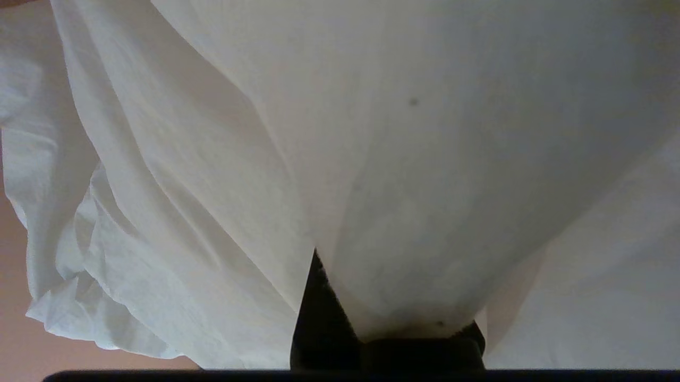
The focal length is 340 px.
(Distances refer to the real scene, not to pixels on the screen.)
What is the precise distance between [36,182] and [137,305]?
23.8cm

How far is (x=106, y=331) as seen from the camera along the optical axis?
1.442 ft

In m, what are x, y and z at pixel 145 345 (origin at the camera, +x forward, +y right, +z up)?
(0.442, -0.256, -0.200)

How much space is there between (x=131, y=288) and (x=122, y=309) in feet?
0.247

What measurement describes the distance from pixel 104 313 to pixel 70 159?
0.206m

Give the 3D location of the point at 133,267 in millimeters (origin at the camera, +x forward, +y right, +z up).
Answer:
(374, -230, -82)

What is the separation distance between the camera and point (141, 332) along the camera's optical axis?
0.437 m

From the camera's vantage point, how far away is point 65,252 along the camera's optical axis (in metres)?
0.477

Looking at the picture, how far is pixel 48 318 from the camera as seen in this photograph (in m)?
0.478

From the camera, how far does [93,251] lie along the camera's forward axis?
1.246 ft

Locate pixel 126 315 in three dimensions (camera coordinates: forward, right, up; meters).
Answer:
(0.432, -0.275, -0.157)

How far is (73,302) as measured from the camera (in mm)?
474

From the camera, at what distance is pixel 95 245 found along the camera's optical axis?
37.7cm

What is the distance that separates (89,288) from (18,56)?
12.25 inches

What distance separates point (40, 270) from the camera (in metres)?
0.487

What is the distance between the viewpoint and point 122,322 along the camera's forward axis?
0.435 metres
